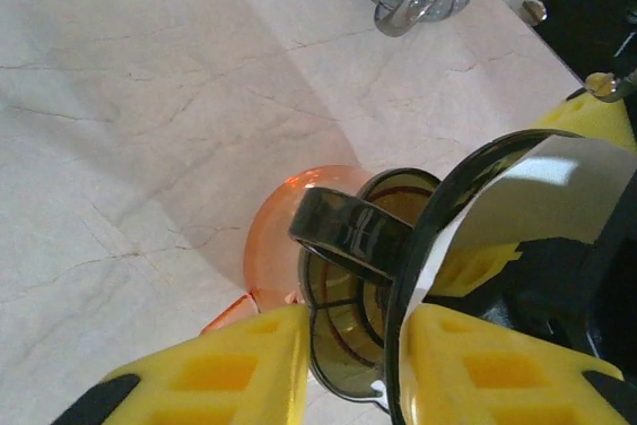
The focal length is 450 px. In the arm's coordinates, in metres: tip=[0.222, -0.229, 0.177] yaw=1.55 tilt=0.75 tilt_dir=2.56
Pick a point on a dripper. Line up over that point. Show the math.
Dripper: at (350, 226)
Spot straight below the gripper: (222, 270)
Offset right in the picture: about 0.002 m
Offset up in the picture: about 0.021 m
Picture right, in the arm's axes = (cos(yaw), sin(yaw)) = (cos(1.55), sin(1.55)) = (0.021, 1.000)
Picture up, in the arm's axes = (-sin(yaw), cos(yaw)) = (-1.000, 0.021)
Move = offset right * picture right + offset up * picture up = 0.002 * (0.021, 1.000) + 0.021 * (-1.000, 0.021) = (-0.021, 0.002) m
Goal = tip + move = (0.222, -0.229) + (-0.021, 0.002) = (0.201, -0.227) m
Distance to move = sqrt((-0.021)^2 + 0.002^2) = 0.021 m
Already lined up (within 0.02 m)? 0.021 >= 0.02, so no
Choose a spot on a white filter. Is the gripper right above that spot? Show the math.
White filter: at (542, 198)
Spot straight below the gripper: (222, 270)
Offset right in the picture: about 0.057 m
Offset up in the picture: about 0.029 m
Picture right, in the arm's axes = (cos(yaw), sin(yaw)) = (cos(1.55), sin(1.55)) = (0.021, 1.000)
Picture up, in the arm's axes = (-sin(yaw), cos(yaw)) = (-1.000, 0.021)
Move = offset right * picture right + offset up * picture up = 0.057 * (0.021, 1.000) + 0.029 * (-1.000, 0.021) = (-0.028, 0.058) m
Goal = tip + move = (0.222, -0.229) + (-0.028, 0.058) = (0.194, -0.171) m
Distance to move = sqrt((-0.028)^2 + 0.058^2) = 0.064 m
Lined up (within 0.02 m)? 0.064 >= 0.02, so no
